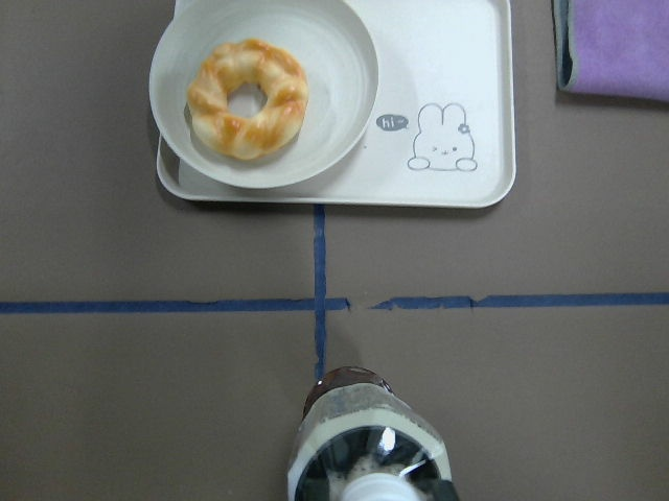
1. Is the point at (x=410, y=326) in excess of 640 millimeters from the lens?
no
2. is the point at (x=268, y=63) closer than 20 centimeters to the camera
no
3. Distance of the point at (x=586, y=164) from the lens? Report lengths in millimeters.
422 millimeters
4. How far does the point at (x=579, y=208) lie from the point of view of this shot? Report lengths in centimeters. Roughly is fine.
41 centimeters
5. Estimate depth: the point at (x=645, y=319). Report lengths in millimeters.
395 millimeters
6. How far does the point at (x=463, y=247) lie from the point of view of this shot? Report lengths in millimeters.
411 millimeters
